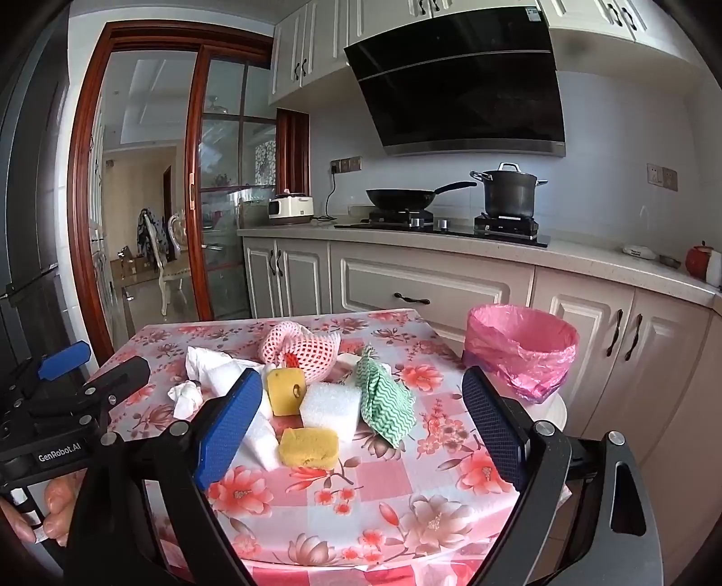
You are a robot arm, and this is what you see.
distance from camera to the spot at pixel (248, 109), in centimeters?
approx. 148.4 cm
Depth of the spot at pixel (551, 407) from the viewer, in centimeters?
approx. 51.5 cm
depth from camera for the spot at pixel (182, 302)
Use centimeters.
approx. 278.1 cm
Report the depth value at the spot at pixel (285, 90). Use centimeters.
approx. 131.2 cm
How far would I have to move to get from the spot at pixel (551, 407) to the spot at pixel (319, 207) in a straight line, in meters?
approx. 1.806 m
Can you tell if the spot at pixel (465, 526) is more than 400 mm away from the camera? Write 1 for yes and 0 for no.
0
